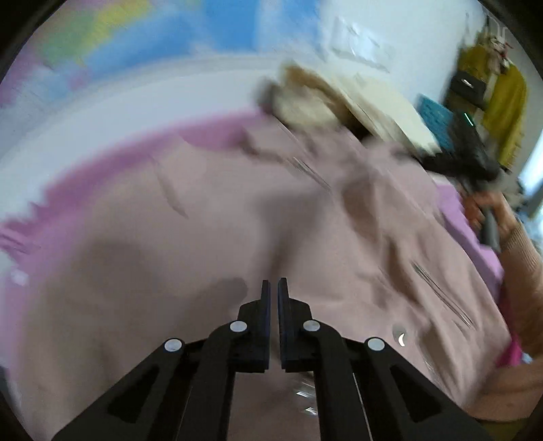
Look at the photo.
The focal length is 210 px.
Tell me the distance between the camera and the surface at x=303, y=139. (in cm) No need to be exact. Say it as you would aloud.
Twenty-nine centimetres.
does the surface at x=322, y=168 exceed 10 centimetres in distance from the camera
Yes or no?
Yes.
Say the depth of the surface at x=115, y=258. (in cm) No need to be exact. Say it as you would aloud.
Sixteen centimetres.
Relative to the camera, is the surface at x=292, y=322 nearer than the surface at x=367, y=85? Yes or no?
Yes.
Tell me how far into the scene the surface at x=289, y=135 sits, measured from the camera. (in cm) No need to be exact. Say it as you would aloud.
Twenty-eight centimetres.
Using depth, how far is the surface at x=303, y=139 from the surface at x=115, y=258? (in cm) No need to be exact. Say it as you would aloud.
Twenty-nine centimetres.
Give me the depth of the surface at x=276, y=192. (in cm) No need to be exact. Say it as you would aloud.
Twenty-four centimetres.
